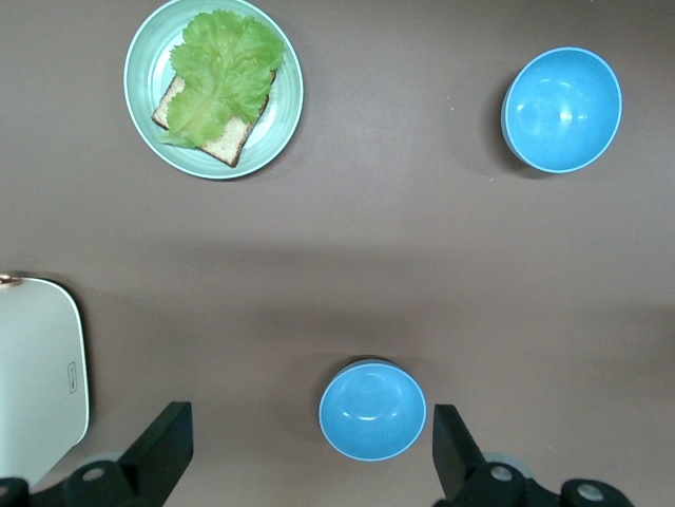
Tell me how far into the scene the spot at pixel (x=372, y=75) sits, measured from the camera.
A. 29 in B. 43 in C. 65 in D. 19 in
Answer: D
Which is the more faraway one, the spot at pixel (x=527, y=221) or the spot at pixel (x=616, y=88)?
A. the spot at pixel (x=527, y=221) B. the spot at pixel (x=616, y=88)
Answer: A
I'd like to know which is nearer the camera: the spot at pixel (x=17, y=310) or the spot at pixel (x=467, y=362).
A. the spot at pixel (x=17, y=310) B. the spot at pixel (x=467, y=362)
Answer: A
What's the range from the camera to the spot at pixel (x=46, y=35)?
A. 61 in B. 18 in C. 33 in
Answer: B
